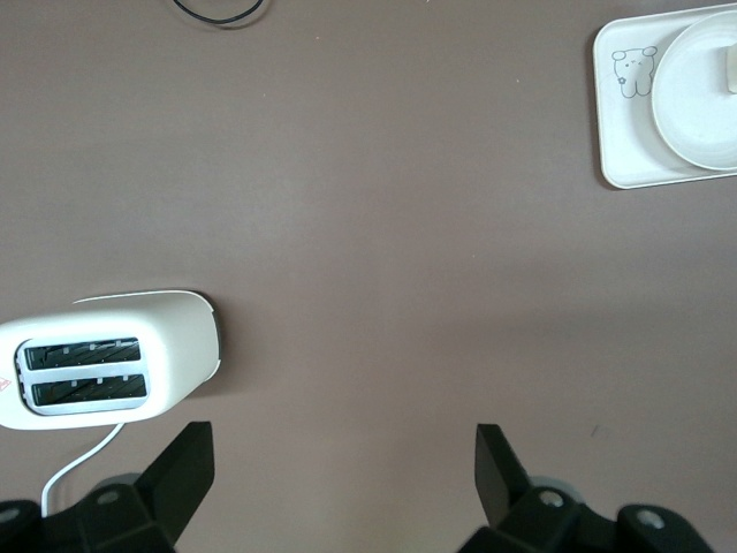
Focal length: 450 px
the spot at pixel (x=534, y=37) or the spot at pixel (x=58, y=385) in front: The spot at pixel (x=58, y=385).
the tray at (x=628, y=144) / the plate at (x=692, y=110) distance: 9.7 cm.
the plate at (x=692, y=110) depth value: 60.3 cm.
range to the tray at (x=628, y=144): 60.8 cm.
